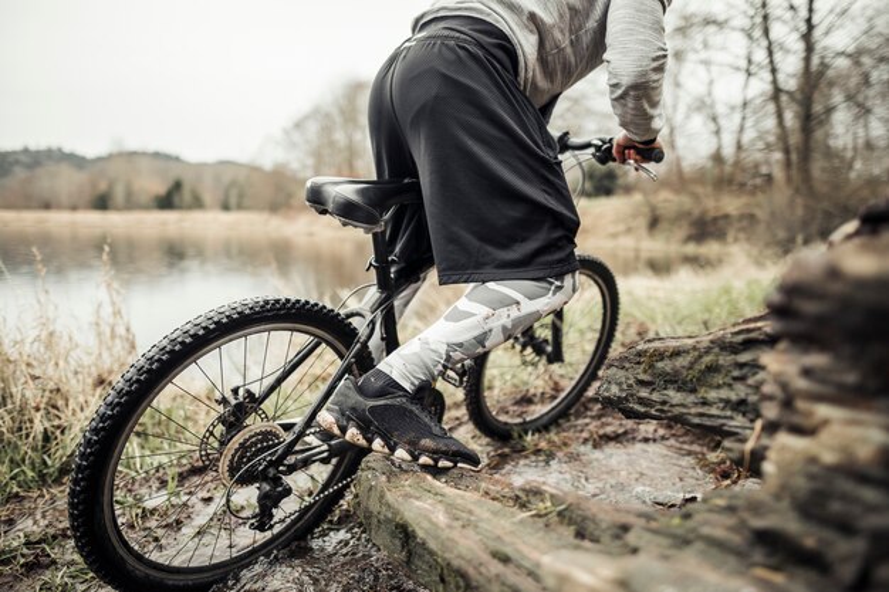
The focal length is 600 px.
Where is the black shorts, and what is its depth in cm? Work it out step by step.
Pixel: (469, 163)
Edges: (415, 36), (517, 277)
Size in pixels = √((517 − 415)² + (277 − 36)²) = 262 px
Actual size ≈ 44.3 cm
Depth = focal length × actual size ÷ size in pixels = 600 × 44.3 ÷ 262 = 101.5 cm
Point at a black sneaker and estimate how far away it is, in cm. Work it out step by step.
Pixel: (394, 426)
Edges: (330, 402), (480, 462)
Size in pixels = √((480 − 330)² + (462 − 402)²) = 162 px
Actual size ≈ 28.2 cm
Depth = focal length × actual size ÷ size in pixels = 600 × 28.2 ÷ 162 = 104.4 cm
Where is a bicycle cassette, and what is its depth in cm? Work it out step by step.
Pixel: (249, 453)
Edges: (223, 481), (276, 423)
Size in pixels = √((276 − 223)² + (481 − 423)²) = 79 px
Actual size ≈ 14.6 cm
Depth = focal length × actual size ÷ size in pixels = 600 × 14.6 ÷ 79 = 110.9 cm
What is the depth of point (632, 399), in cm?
108.1
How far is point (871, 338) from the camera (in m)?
0.57
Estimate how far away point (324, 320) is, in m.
1.15
